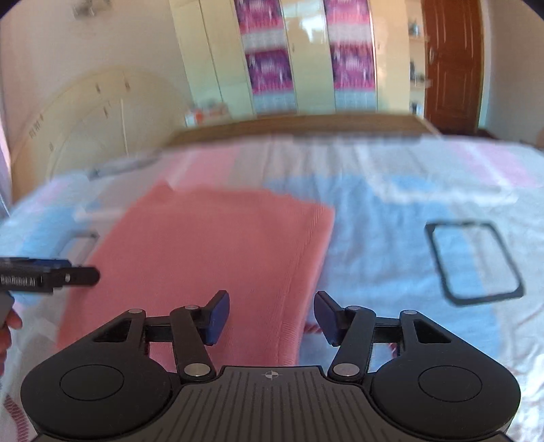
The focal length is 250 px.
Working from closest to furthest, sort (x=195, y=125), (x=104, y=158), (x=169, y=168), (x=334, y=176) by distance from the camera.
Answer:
(x=334, y=176), (x=169, y=168), (x=104, y=158), (x=195, y=125)

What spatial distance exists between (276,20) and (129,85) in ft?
4.309

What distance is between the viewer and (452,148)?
34.3cm

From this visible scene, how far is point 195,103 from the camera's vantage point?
2149 millimetres

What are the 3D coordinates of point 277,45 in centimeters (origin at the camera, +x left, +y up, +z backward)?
(-5.1, 161.9, -172.3)

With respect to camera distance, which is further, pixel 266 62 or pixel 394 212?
pixel 266 62

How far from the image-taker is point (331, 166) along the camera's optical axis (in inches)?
13.73

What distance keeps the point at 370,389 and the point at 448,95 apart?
3.143 m

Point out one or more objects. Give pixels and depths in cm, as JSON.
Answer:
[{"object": "bed sheet", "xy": [408, 238], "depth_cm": 22.6}, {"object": "brown door", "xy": [452, 65], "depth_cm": 171.3}, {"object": "headboard", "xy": [85, 116], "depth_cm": 97.7}]

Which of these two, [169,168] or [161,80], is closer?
[169,168]

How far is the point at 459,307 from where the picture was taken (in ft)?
0.524

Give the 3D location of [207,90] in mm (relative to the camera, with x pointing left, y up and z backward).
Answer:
(598, 1352, -2062)

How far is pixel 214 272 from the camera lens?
0.614 feet

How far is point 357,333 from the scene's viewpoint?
2.92 inches

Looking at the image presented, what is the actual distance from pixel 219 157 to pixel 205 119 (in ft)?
6.178

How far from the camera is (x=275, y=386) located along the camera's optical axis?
0.167 feet

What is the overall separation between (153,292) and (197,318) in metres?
0.107

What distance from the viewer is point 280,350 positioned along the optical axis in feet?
0.448
